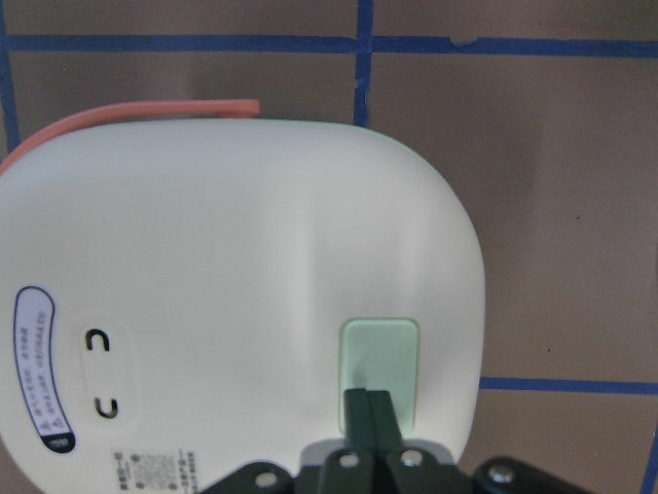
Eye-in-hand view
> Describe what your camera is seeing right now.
A dark gripper is positioned at a pale green rectangle on a large white rounded appliance, which sits on a brown surface marked with blue tape lines, with a reddish-orange strip curving along its edge.
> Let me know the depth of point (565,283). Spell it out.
Thirty-four centimetres
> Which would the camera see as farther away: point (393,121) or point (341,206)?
Point (393,121)
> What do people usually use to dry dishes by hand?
A dish towel
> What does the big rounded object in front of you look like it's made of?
It looks like it's made of smooth plastic.
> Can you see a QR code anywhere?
Yes, there is a QR code printed on the white object.
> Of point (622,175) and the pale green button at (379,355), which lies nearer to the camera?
The pale green button at (379,355)
